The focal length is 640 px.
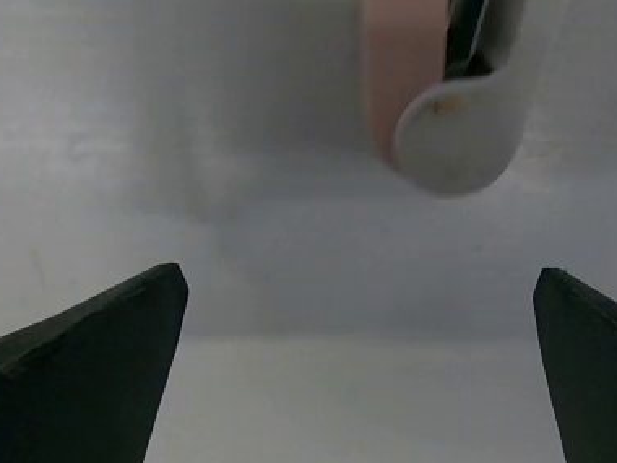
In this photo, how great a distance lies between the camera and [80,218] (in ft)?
0.54

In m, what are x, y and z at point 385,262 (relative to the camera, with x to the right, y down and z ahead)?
(0.021, 0.008, 0.176)

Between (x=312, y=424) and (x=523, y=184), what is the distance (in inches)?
4.11

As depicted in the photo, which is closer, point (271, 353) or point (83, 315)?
point (83, 315)

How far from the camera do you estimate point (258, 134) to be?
0.504 ft

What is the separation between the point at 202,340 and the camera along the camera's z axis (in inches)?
7.43

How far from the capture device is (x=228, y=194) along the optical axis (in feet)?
0.53

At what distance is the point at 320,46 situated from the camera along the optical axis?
142mm

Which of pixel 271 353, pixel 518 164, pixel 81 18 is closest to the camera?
pixel 81 18

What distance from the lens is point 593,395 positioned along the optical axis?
0.10 metres

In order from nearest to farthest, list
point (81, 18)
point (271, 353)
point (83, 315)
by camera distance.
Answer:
point (83, 315)
point (81, 18)
point (271, 353)

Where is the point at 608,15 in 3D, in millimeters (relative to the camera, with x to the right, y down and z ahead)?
(69, -50, 139)

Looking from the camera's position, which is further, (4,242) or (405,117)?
(4,242)

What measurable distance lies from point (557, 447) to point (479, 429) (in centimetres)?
3.4

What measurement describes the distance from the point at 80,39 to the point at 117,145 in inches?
1.00

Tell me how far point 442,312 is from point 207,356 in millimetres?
70

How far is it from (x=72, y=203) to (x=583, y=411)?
125 millimetres

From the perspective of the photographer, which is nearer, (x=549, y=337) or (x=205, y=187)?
(x=549, y=337)

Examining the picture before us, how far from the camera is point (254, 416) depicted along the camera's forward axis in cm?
20.7

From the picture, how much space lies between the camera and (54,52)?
142mm

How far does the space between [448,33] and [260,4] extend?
0.138 ft

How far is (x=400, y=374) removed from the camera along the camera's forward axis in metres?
0.20

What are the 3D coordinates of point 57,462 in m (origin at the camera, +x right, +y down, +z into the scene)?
(-0.037, 0.034, 0.100)
